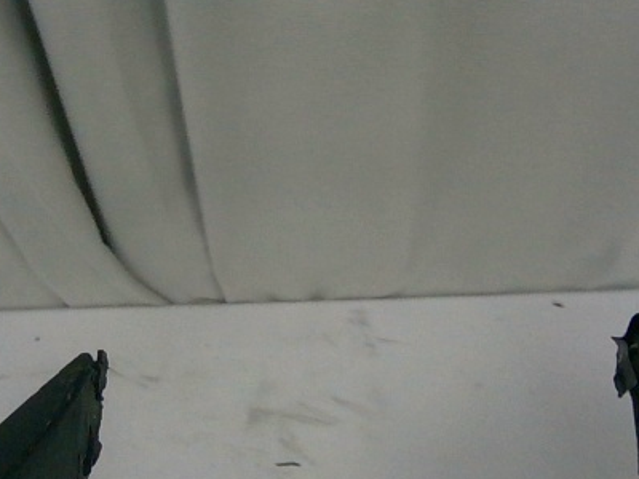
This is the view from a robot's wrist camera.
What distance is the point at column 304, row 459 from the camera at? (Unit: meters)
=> 0.410 meters
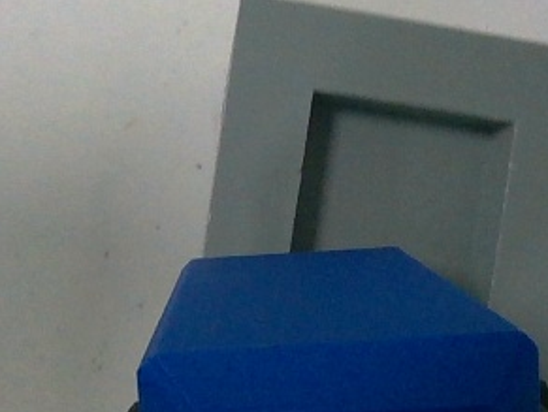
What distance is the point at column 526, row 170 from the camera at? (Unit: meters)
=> 0.183 meters
